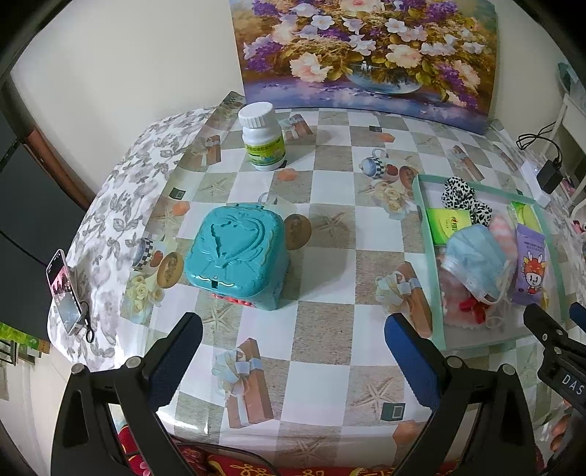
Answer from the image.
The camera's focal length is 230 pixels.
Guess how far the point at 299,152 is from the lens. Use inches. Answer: 14 in from the camera.
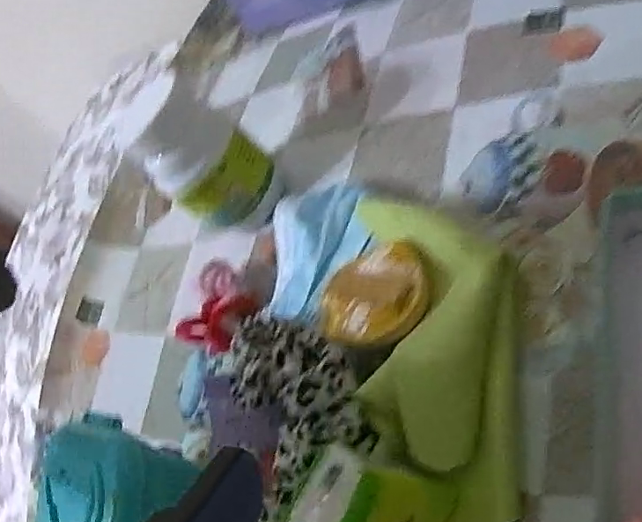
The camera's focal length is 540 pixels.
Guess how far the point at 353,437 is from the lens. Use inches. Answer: 8 in from the camera.
